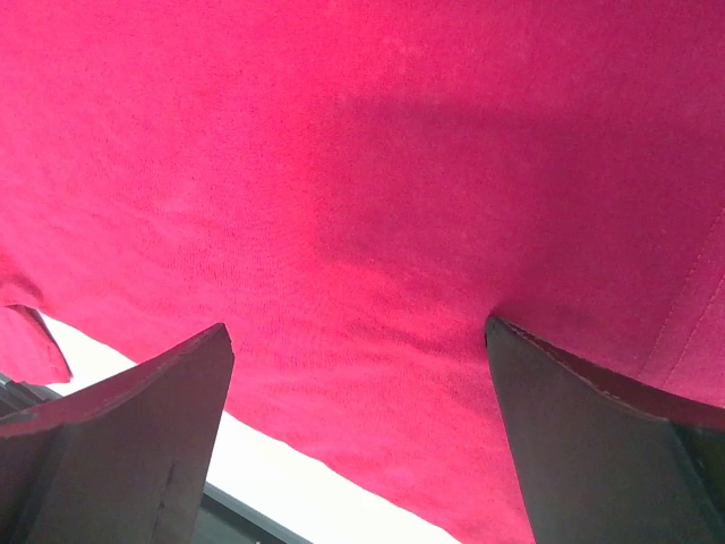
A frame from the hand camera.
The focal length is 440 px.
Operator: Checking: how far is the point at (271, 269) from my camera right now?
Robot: about 7.3 inches
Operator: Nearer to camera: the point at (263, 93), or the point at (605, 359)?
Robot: the point at (605, 359)
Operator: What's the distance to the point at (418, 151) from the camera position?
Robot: about 5.3 inches
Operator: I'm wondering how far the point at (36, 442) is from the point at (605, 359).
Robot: about 5.4 inches
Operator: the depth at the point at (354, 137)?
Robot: about 5.6 inches
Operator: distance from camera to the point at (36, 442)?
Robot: about 2.4 inches
